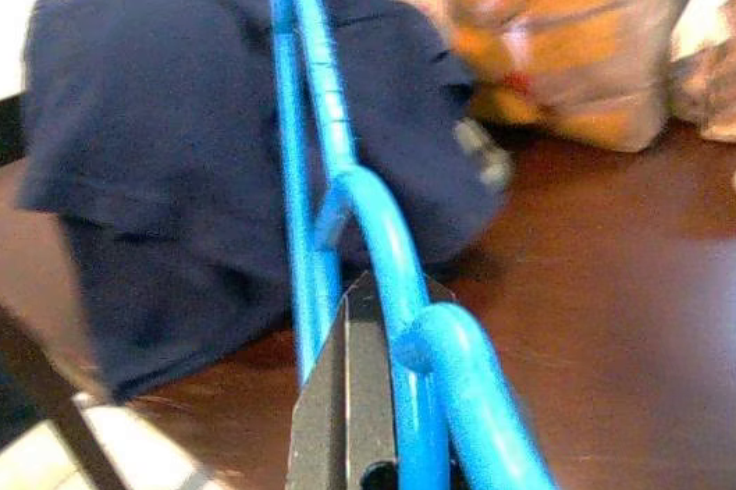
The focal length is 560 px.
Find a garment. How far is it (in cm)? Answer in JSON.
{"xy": [150, 102], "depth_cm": 30.8}
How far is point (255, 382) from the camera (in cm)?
29.0
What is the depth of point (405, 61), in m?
0.35
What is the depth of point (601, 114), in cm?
41.3
